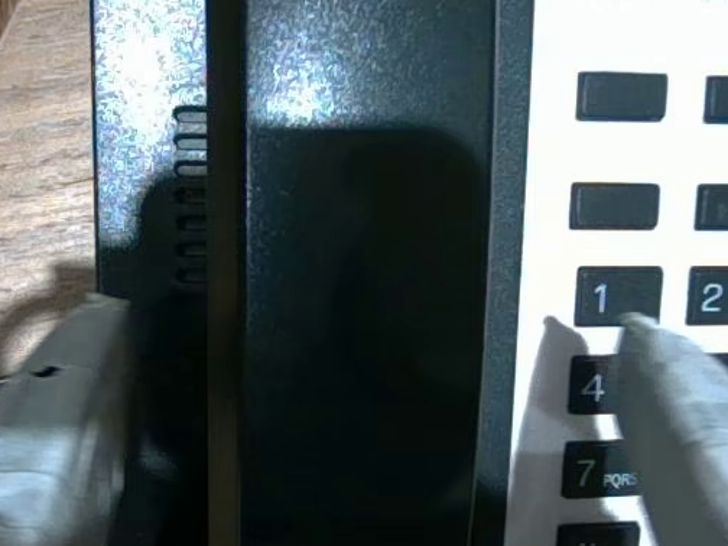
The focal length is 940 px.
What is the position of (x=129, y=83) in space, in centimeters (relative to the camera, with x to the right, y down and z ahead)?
(-3.5, -2.8, 14.1)

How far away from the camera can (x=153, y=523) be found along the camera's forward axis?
0.387 ft

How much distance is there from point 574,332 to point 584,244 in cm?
1.5

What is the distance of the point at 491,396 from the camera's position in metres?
0.158

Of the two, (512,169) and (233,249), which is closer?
(233,249)

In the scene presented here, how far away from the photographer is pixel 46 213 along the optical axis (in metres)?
0.184

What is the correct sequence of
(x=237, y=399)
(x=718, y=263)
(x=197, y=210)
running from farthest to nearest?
(x=718, y=263)
(x=197, y=210)
(x=237, y=399)

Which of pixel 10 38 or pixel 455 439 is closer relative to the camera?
pixel 455 439

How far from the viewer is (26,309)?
182 millimetres

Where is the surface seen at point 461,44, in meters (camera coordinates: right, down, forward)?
(0.011, -0.026, 0.113)

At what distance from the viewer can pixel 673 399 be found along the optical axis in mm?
96

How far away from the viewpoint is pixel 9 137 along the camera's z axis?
183 millimetres

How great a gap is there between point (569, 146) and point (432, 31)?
51 millimetres

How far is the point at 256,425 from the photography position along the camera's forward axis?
0.100 metres

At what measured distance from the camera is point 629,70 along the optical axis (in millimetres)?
157
